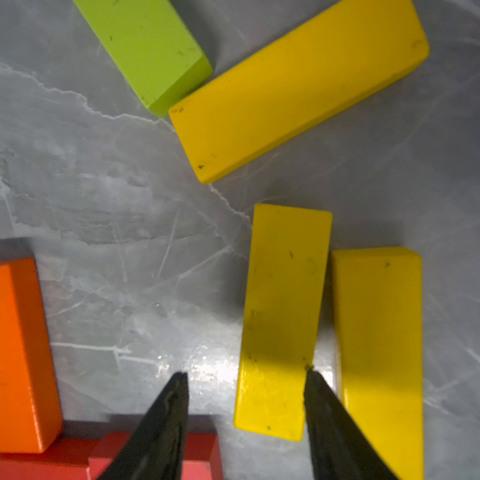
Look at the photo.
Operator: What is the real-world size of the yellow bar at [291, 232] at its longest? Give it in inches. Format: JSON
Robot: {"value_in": 3.4}
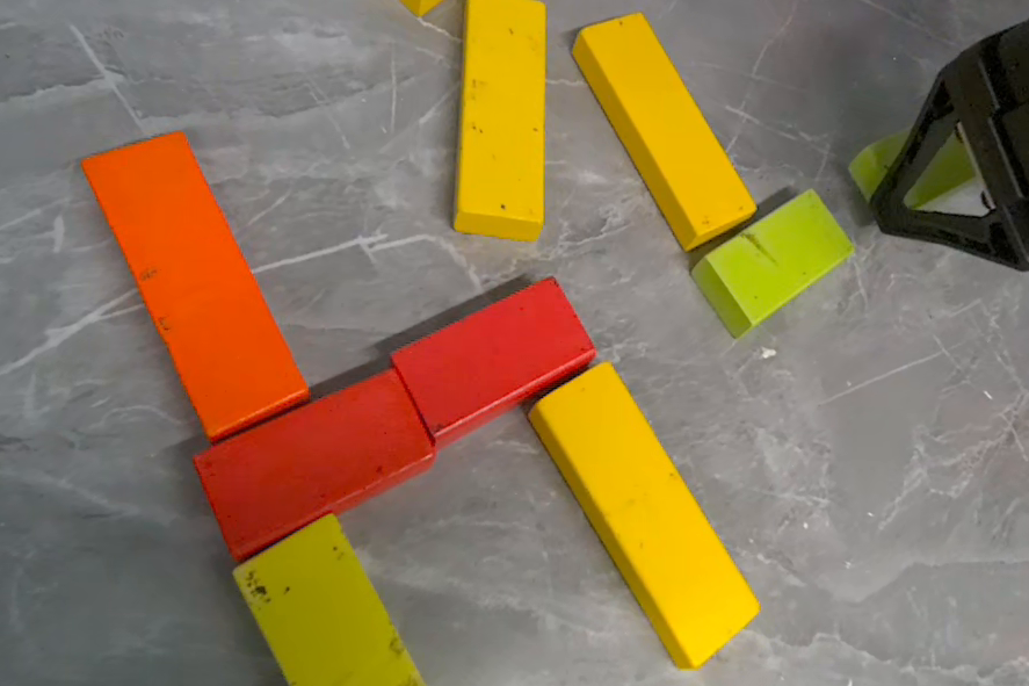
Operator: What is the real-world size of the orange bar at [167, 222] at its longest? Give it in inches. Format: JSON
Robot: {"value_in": 3.5}
